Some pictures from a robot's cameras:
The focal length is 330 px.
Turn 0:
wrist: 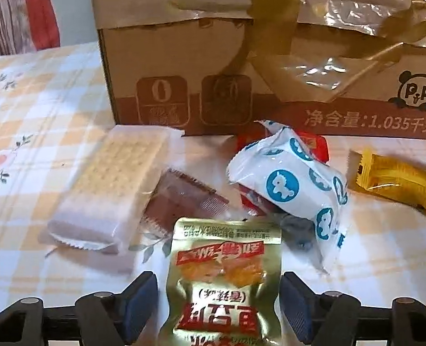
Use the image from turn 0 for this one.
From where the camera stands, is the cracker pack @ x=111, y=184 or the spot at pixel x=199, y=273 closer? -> The spot at pixel x=199, y=273
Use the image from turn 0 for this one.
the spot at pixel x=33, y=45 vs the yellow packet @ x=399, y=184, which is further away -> The spot at pixel x=33, y=45
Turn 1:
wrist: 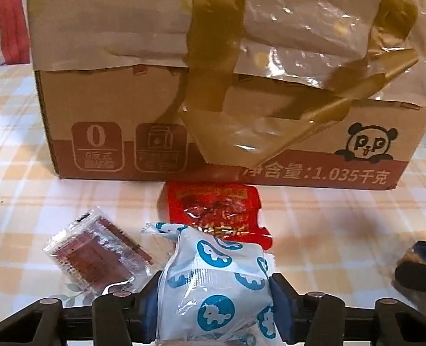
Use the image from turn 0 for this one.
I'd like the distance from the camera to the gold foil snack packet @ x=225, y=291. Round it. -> 0.14 meters
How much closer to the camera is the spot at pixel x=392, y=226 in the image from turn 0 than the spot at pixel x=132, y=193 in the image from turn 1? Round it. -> 0.05 meters
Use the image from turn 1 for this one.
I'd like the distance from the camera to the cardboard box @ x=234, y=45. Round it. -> 0.18 meters
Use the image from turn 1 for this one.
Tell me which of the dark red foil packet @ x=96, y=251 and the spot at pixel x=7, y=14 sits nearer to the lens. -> The dark red foil packet @ x=96, y=251
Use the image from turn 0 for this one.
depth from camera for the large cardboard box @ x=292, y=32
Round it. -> 0.19 meters
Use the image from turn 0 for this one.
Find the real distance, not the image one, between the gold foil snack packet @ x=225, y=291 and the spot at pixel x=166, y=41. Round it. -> 0.16 meters
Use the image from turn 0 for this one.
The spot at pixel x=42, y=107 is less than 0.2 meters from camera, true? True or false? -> False
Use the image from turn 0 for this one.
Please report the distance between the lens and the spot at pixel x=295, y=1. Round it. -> 0.18 meters
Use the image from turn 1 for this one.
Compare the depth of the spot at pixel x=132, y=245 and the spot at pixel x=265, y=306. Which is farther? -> The spot at pixel x=132, y=245
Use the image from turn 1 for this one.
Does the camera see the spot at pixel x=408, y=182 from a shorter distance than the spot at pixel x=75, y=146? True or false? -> False
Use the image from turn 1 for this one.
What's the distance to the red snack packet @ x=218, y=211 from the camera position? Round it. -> 0.22 meters
